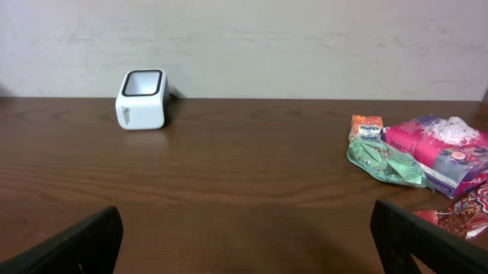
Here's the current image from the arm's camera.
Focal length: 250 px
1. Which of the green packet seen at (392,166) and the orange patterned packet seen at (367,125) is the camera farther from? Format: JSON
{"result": "orange patterned packet"}
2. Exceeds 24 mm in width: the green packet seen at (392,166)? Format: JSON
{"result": true}
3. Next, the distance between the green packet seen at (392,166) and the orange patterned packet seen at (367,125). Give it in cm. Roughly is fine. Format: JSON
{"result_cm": 13}
